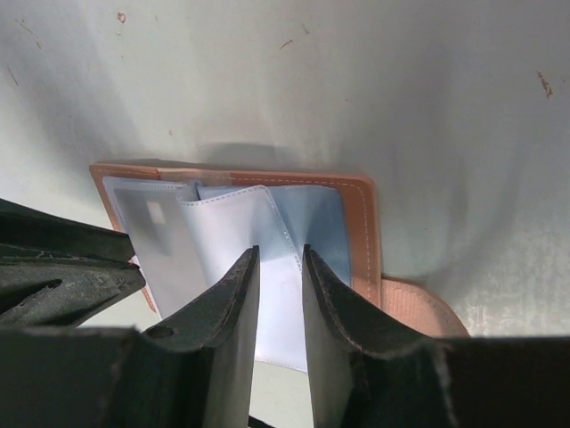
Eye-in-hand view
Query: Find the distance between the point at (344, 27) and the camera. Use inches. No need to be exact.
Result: Somewhere near 4 in.
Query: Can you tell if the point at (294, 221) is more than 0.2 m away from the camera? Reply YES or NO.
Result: NO
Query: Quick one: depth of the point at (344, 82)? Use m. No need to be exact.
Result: Roughly 0.12 m from the viewpoint.
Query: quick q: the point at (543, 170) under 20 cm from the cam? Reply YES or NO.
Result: YES
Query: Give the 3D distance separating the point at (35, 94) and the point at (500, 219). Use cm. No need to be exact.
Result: That's roughly 23 cm.
